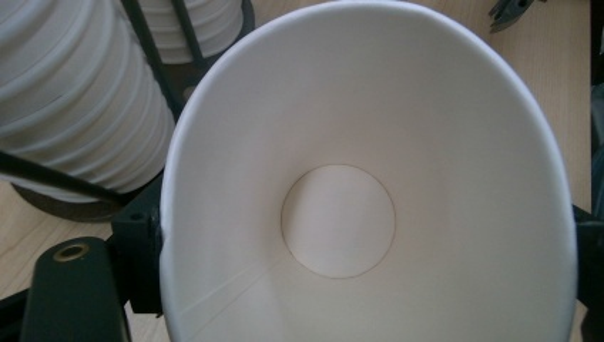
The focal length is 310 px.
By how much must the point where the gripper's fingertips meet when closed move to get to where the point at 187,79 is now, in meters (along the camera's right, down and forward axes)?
(-0.087, -0.070, 0.095)

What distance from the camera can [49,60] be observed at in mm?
88

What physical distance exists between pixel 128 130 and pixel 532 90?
295 millimetres

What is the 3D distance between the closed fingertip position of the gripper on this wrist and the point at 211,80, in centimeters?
5.9

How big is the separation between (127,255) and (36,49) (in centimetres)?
6.5

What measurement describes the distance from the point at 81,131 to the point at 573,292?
153 millimetres

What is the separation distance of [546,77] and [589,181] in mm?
92

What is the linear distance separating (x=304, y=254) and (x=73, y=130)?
111 mm

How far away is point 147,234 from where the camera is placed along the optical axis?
65 millimetres

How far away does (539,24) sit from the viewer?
279 millimetres

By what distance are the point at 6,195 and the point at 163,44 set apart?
0.418 ft

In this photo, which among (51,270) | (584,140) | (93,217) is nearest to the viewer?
(51,270)

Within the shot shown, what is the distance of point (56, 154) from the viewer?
0.117 meters

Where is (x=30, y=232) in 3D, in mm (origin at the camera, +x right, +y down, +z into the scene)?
(-155, 35, 175)

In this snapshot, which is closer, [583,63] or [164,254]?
[164,254]

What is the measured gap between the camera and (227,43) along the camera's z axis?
0.695ft

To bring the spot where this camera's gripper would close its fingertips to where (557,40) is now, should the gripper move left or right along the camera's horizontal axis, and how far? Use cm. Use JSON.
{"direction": "right", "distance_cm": 22.0}

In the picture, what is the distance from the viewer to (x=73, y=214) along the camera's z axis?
0.559ft

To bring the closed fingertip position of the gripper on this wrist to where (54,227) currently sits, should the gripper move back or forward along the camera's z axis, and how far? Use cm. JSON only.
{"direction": "forward", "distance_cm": 6.4}

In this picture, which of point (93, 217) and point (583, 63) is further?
point (583, 63)

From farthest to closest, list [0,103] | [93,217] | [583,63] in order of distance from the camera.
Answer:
1. [583,63]
2. [93,217]
3. [0,103]

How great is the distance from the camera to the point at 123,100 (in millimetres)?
126

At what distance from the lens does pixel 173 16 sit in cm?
17.0

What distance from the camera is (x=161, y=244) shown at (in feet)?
0.224

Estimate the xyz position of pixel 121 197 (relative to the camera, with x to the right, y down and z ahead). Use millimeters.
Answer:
(-99, 14, 168)

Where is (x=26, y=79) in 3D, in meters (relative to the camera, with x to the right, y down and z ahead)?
(-0.078, -0.026, 0.087)

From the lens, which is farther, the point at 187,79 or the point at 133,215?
the point at 187,79
